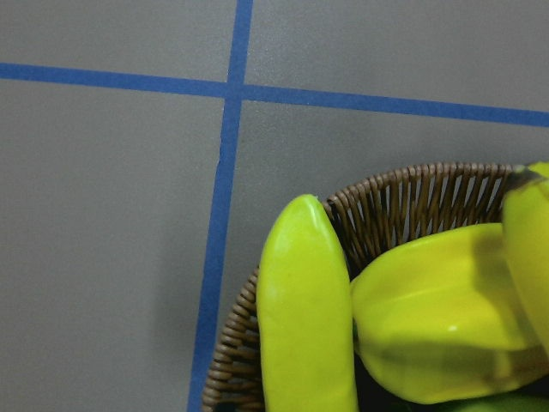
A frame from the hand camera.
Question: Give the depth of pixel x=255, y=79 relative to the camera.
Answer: 23.9 centimetres.

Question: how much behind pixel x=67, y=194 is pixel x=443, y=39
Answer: 3.4 centimetres.

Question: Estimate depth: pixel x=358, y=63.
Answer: 24.4 centimetres.

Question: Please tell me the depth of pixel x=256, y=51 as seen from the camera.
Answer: 24.3 centimetres.

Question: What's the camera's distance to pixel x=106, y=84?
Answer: 23.3 centimetres.

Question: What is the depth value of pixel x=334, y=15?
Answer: 25.2 centimetres.

